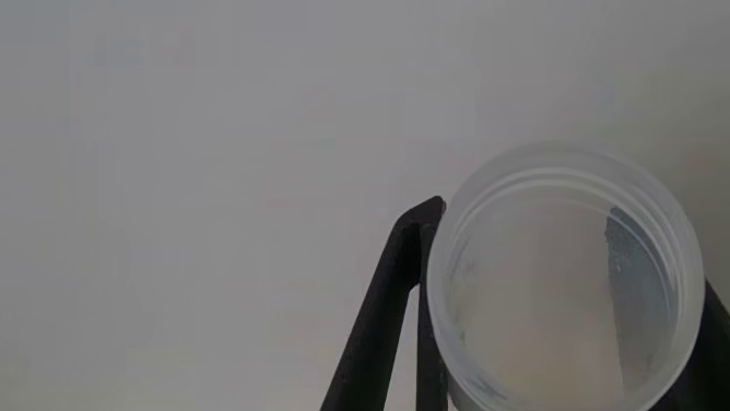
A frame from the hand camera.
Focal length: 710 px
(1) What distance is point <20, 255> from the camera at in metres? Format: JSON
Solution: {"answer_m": 0.215}
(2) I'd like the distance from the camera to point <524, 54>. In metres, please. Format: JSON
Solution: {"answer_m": 0.177}
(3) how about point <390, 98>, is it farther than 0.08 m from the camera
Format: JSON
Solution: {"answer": true}
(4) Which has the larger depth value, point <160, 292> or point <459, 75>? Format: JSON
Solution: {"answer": "point <160, 292>"}
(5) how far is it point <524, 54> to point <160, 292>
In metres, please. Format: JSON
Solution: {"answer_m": 0.133}
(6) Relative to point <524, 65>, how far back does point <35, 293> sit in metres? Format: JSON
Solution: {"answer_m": 0.046}
